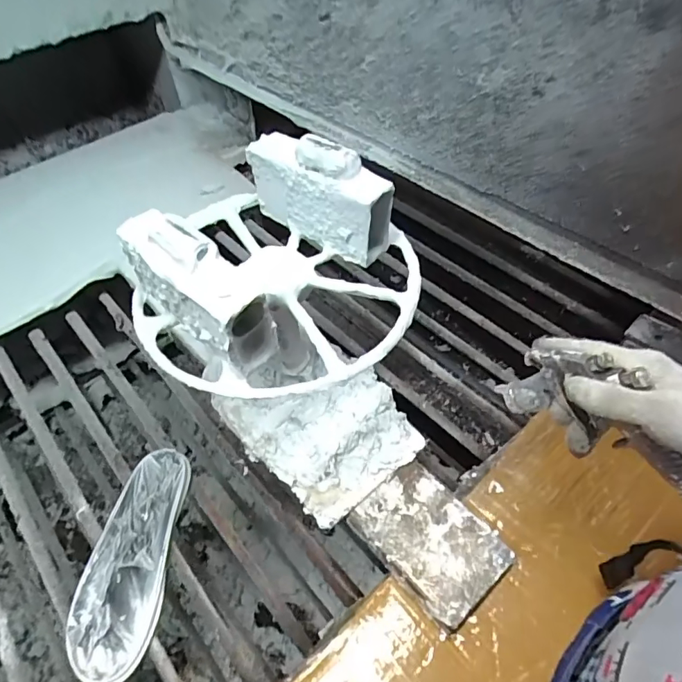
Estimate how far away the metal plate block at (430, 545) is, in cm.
54.7
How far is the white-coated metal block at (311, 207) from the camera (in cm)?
48.2
